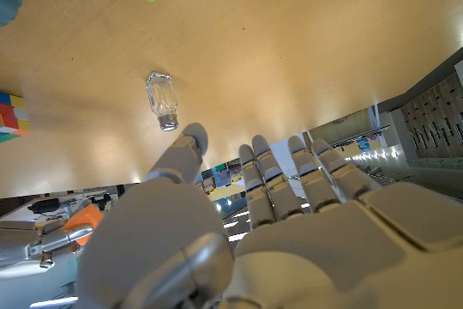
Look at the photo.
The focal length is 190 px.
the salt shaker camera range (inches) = 14.0
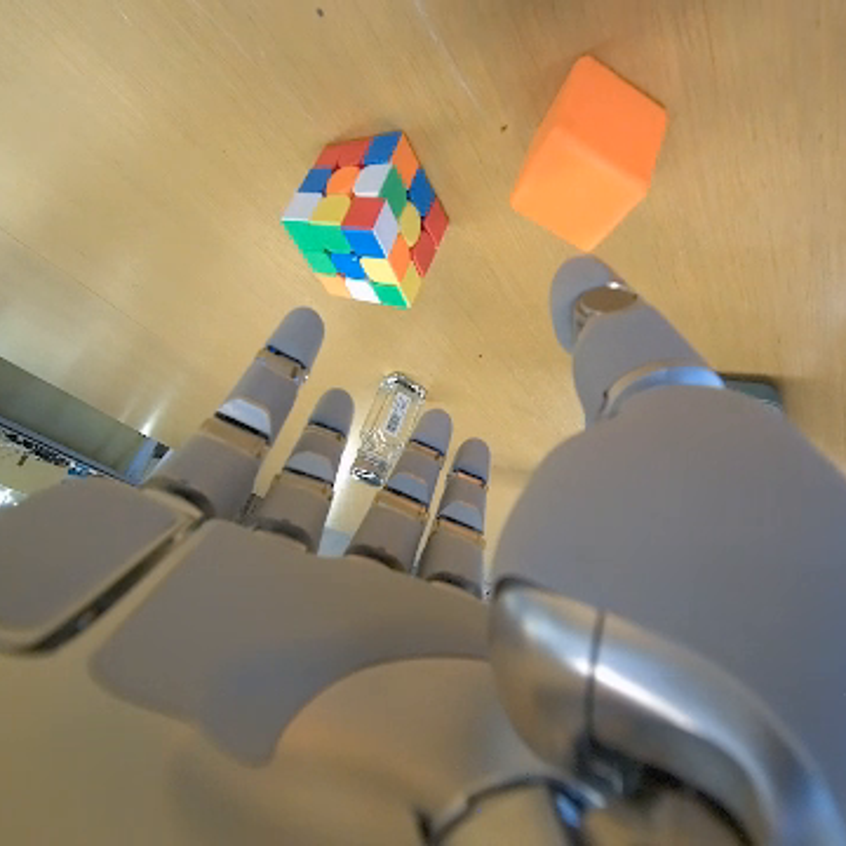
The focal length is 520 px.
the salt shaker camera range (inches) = 19.7
